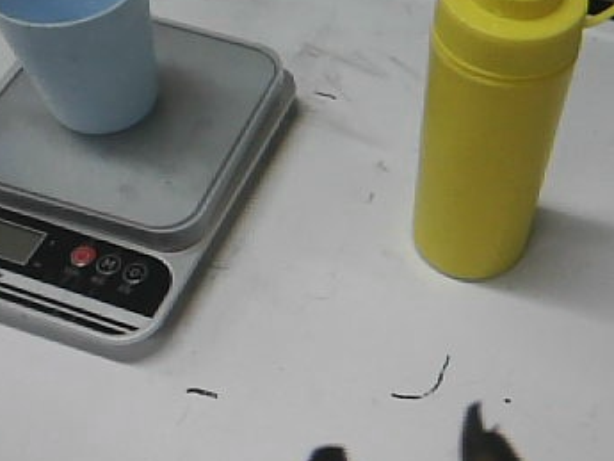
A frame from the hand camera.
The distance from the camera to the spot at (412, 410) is 0.415 m.
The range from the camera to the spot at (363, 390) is 0.422 m.
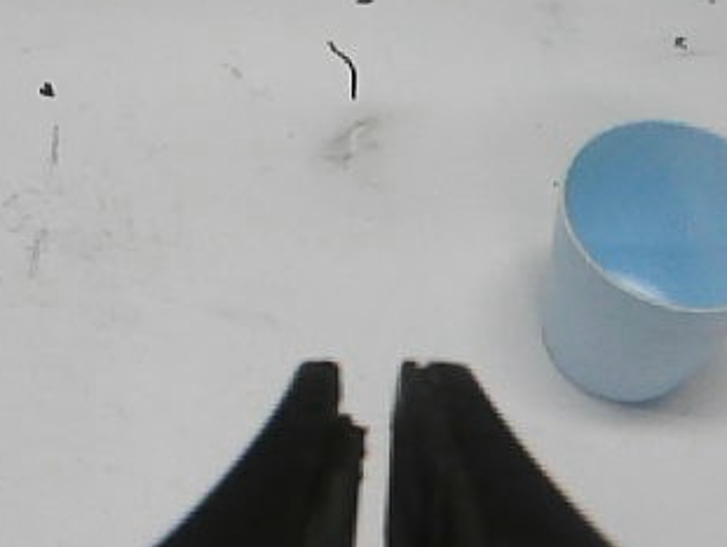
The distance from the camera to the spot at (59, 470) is 0.388 m.
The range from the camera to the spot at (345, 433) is 0.113 m.
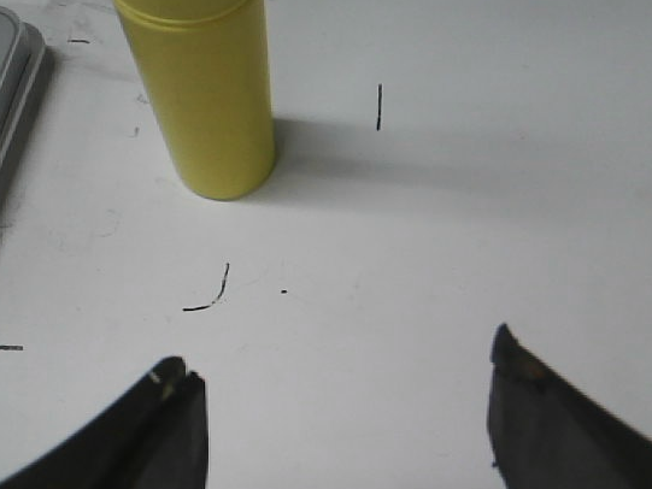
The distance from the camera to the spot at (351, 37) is 0.421 m.
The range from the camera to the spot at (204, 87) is 0.266 m.
